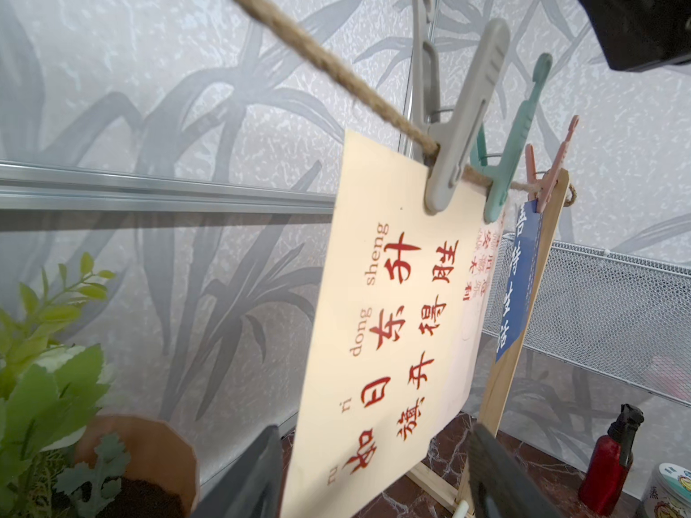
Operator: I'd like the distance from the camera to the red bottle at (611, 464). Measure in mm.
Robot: The red bottle at (611, 464) sits about 475 mm away.
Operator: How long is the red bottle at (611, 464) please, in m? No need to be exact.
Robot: Around 0.18 m long.
